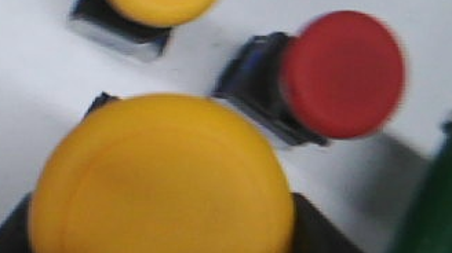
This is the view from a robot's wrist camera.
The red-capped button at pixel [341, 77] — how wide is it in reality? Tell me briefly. Around 3.8cm, I'd say.
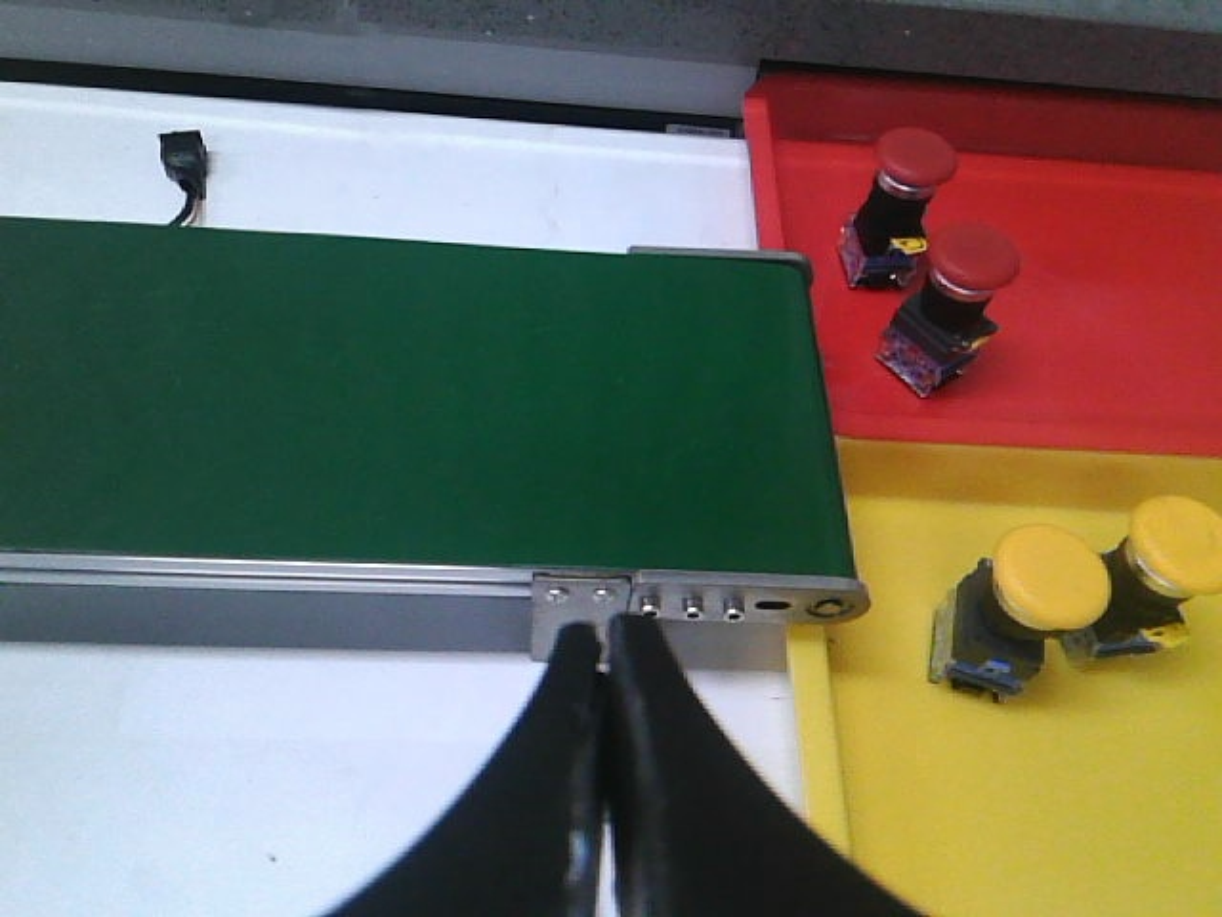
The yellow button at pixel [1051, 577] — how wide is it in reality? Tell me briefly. Around 3.6cm, I'd say.
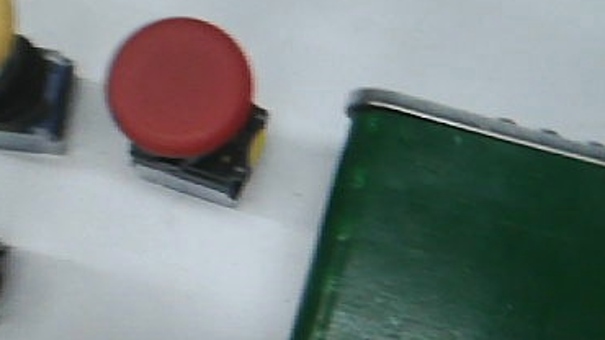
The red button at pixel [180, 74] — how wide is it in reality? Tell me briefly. Around 3.7cm, I'd say.
